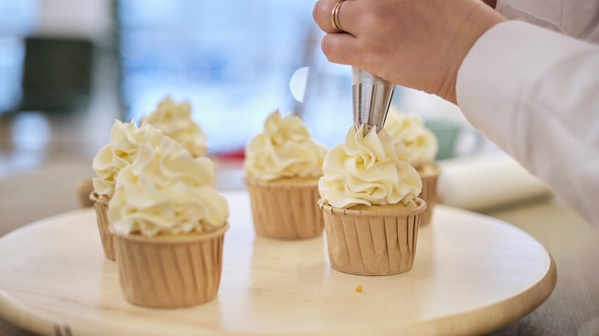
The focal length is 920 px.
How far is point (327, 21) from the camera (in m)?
0.51
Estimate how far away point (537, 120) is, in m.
0.43
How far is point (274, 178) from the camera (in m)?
0.63
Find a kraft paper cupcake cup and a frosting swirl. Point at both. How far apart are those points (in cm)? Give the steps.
Kraft paper cupcake cup: at (170, 268), depth ≈ 46.3 cm
Frosting swirl: at (167, 192), depth ≈ 47.0 cm
Offset in the image plane ≈ 3.8 cm
Depth offset = 47.0 - 46.3 = 0.7 cm
Straight-line distance = √(offset in the image plane² + depth offset²) = √(3.8² + 0.7²) = 3.9 cm
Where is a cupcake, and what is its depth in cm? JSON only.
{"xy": [168, 226], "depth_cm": 46.3}
